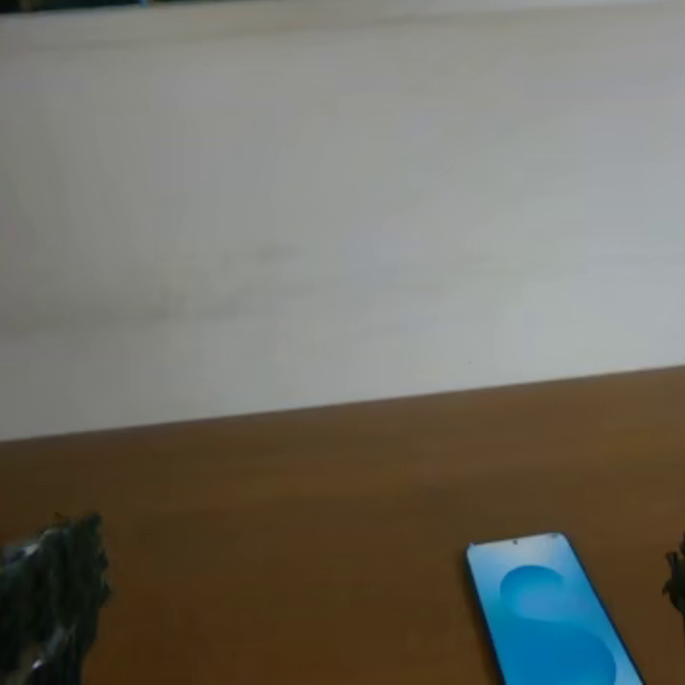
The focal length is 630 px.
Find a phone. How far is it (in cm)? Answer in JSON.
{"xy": [557, 637], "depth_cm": 37.0}
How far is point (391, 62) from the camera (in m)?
0.536
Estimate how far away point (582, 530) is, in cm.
46.2
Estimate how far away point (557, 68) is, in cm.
55.0
